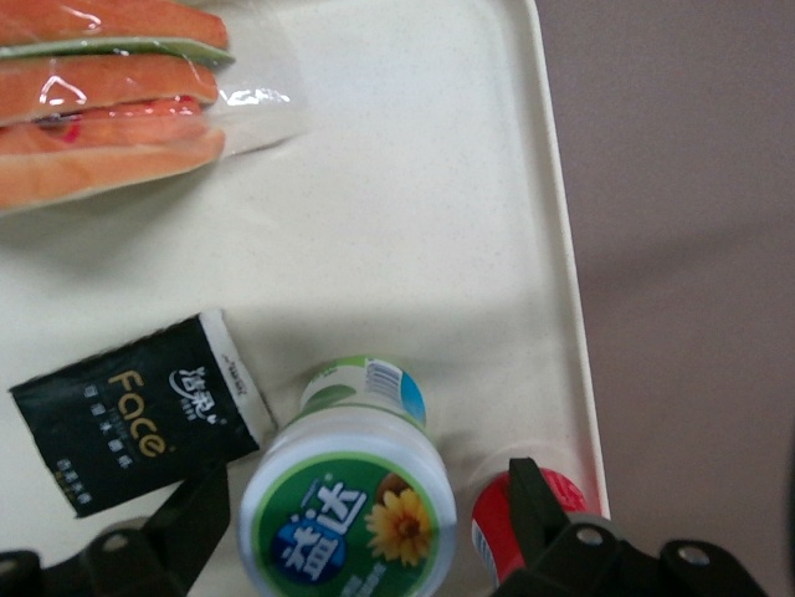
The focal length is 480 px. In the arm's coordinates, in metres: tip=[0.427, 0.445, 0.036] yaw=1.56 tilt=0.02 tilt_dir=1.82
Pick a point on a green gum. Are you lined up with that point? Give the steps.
Green gum: at (354, 504)
Going straight down, the gripper lands at: (372, 463)
Error right in the picture ≈ -0.002 m
Error up in the picture ≈ 0.009 m, after correcting for the viewing angle (in raw pixels, the point is below the landing spot)
Picture right, in the arm's axes = (cos(yaw), sin(yaw)) = (cos(1.56), sin(1.56)) = (0.011, 1.000)
Picture up, in the arm's axes = (-sin(yaw), cos(yaw)) = (-1.000, 0.011)
Move = error right × picture right + error up × picture up = -0.002 × (0.011, 1.000) + 0.009 × (-1.000, 0.011) = (-0.009, -0.002) m
New position = tip + move = (0.427, 0.445) + (-0.009, -0.002) = (0.418, 0.443) m
Distance to move = √((-0.009)² + (-0.002)²) = 0.009 m
Lined up (within 0.02 m)? 0.009 < 0.02, so yes
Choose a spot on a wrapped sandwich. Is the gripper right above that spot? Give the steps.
Wrapped sandwich: at (107, 93)
Going straight down, the gripper lands at: (372, 463)
Error right in the picture ≈ -0.067 m
Error up in the picture ≈ 0.112 m
Picture right, in the arm's axes = (cos(yaw), sin(yaw)) = (cos(1.56), sin(1.56)) = (0.011, 1.000)
Picture up, in the arm's axes = (-sin(yaw), cos(yaw)) = (-1.000, 0.011)
Move = error right × picture right + error up × picture up = -0.067 × (0.011, 1.000) + 0.112 × (-1.000, 0.011) = (-0.113, -0.066) m
New position = tip + move = (0.427, 0.445) + (-0.113, -0.066) = (0.314, 0.379) m
Distance to move = √((-0.113)² + (-0.066)²) = 0.131 m
Lined up (within 0.02 m)? 0.131 ≥ 0.02, so no
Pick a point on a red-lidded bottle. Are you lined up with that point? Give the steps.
Red-lidded bottle: at (497, 529)
Going straight down, the gripper lands at: (372, 463)
Error right in the picture ≈ 0.044 m
Error up in the picture ≈ -0.037 m
Picture right, in the arm's axes = (cos(yaw), sin(yaw)) = (cos(1.56), sin(1.56)) = (0.011, 1.000)
Picture up, in the arm's axes = (-sin(yaw), cos(yaw)) = (-1.000, 0.011)
Move = error right × picture right + error up × picture up = 0.044 × (0.011, 1.000) + (-0.037) × (-1.000, 0.011) = (0.037, 0.044) m
New position = tip + move = (0.427, 0.445) + (0.037, 0.044) = (0.464, 0.489) m
Distance to move = √(0.037² + 0.044²) = 0.057 m
Lined up (within 0.02 m)? 0.057 ≥ 0.02, so no
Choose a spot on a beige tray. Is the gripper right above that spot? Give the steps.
Beige tray: at (410, 212)
Going straight down, the gripper lands at: (372, 463)
Error right in the picture ≈ 0.015 m
Error up in the picture ≈ 0.082 m
Picture right, in the arm's axes = (cos(yaw), sin(yaw)) = (cos(1.56), sin(1.56)) = (0.011, 1.000)
Picture up, in the arm's axes = (-sin(yaw), cos(yaw)) = (-1.000, 0.011)
Move = error right × picture right + error up × picture up = 0.015 × (0.011, 1.000) + 0.082 × (-1.000, 0.011) = (-0.082, 0.016) m
New position = tip + move = (0.427, 0.445) + (-0.082, 0.016) = (0.345, 0.461) m
Distance to move = √((-0.082)² + 0.016²) = 0.084 m
Lined up (within 0.02 m)? 0.084 ≥ 0.02, so no
